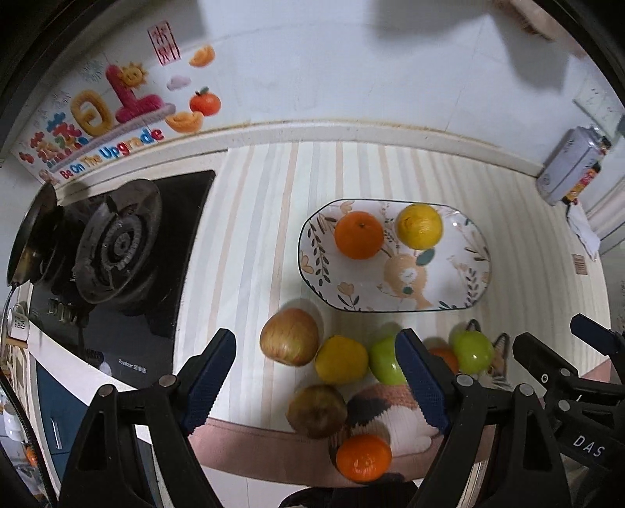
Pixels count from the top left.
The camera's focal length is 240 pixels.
Q: How far do you reckon the brown fruit located at (316, 411) is from the red-yellow apple located at (290, 336)? Reply in plain English.
A: In the real scene, the brown fruit located at (316, 411) and the red-yellow apple located at (290, 336) are separated by 8.3 cm, point to point.
Q: Which object has the greater depth, the yellow lemon located at (420, 227) or the gas stove located at (117, 250)? Reply in plain English.
A: Of the yellow lemon located at (420, 227) and the gas stove located at (117, 250), the camera is farther from the gas stove.
Q: How far is the oval floral plate located at (465, 289) located from the yellow lemon located at (420, 227)? Reply in plain English.
A: From the oval floral plate located at (465, 289) to the yellow lemon located at (420, 227) it is 11.5 cm.
Q: Which one is less deep in the scene, the red-yellow apple located at (290, 336) or pixel (238, 372)? Reply in plain English.
A: Looking at the red-yellow apple located at (290, 336) and pixel (238, 372), what sits nearer the lens is the red-yellow apple located at (290, 336).
Q: Measure how far pixel (369, 420) and the gas stove located at (117, 250) are from each other. Reply in plain English.
A: The 3D distance between pixel (369, 420) and the gas stove located at (117, 250) comes to 49.2 cm.
Q: How far into the scene is the brown fruit located at (316, 411), counting from the camera? Reply in plain English.
A: The distance from the camera to the brown fruit located at (316, 411) is 20.8 cm.
